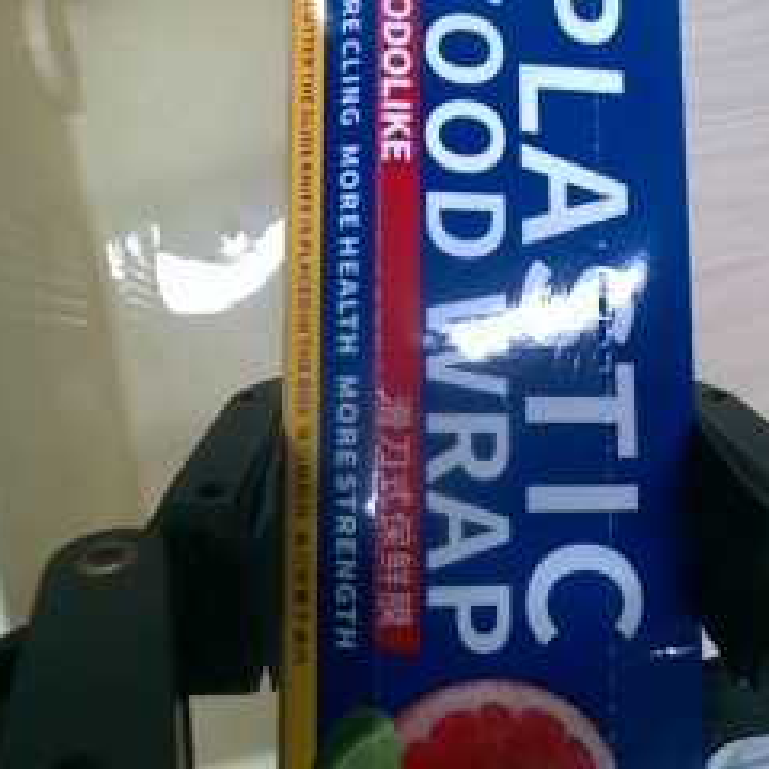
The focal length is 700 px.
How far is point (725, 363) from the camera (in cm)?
40.7
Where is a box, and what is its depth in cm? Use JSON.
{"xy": [495, 632], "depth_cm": 8.3}
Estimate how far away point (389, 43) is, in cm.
9.0
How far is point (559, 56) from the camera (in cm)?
9.2
